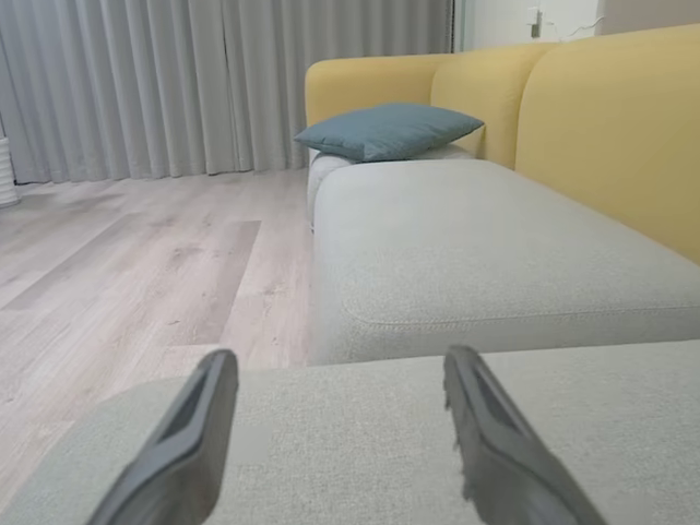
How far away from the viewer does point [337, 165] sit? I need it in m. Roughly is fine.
It's about 1.77 m away.
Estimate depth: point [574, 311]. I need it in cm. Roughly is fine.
Maybe 66 cm.
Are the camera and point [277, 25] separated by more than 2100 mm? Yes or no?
Yes.
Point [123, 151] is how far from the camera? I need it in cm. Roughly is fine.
Point [123, 151] sits about 368 cm away.
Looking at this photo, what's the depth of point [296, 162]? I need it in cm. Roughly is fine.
Close to 379 cm.
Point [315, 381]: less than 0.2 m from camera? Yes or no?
No.
